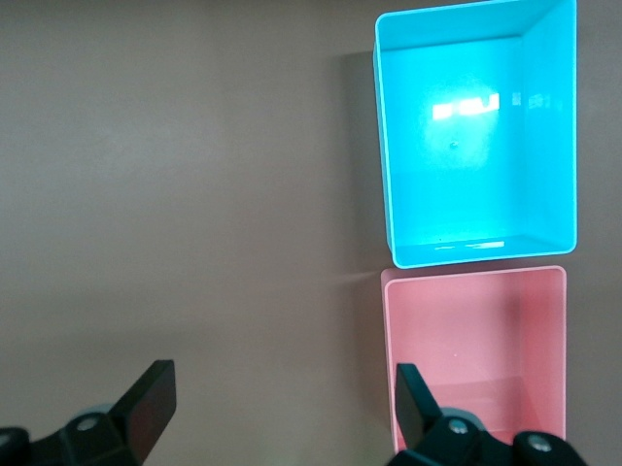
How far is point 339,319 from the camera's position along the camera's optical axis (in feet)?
2.00

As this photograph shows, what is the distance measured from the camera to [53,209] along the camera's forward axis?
23.70 inches

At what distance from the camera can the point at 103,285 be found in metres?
0.62

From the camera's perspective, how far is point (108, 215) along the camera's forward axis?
600 mm

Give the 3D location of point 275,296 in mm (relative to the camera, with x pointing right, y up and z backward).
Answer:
(-61, -101, -609)

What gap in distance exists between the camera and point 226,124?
576 mm

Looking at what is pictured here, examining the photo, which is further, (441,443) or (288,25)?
(288,25)

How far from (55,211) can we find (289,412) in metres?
0.51

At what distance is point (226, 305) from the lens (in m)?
0.61

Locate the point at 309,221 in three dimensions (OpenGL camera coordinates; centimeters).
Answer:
(-0.6, 2.0, -59.1)

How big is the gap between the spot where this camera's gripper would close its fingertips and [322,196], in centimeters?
43.9

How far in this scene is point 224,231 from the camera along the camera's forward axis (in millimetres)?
598

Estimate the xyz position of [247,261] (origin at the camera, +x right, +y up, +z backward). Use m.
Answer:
(-0.106, -0.044, -0.603)

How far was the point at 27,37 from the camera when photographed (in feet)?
1.86

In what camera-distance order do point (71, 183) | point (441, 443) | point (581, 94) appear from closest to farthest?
point (441, 443) → point (581, 94) → point (71, 183)

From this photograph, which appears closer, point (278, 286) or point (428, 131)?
point (428, 131)

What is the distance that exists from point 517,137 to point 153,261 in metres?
0.60

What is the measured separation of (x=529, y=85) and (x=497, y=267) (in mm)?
271

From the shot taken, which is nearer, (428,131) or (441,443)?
(441,443)

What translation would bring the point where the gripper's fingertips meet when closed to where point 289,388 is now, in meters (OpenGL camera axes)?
(-0.030, -0.199, -0.465)

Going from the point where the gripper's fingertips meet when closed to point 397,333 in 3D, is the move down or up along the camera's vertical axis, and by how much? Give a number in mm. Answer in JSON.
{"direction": "down", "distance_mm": 101}

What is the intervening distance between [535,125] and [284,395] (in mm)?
573

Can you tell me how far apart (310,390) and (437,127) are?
0.47m

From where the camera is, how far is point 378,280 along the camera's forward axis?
0.60 meters

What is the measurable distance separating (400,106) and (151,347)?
0.56m

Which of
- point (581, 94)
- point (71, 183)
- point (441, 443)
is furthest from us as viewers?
point (71, 183)

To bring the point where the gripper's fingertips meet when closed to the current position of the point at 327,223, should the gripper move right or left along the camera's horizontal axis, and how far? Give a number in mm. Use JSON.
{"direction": "right", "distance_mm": 32}
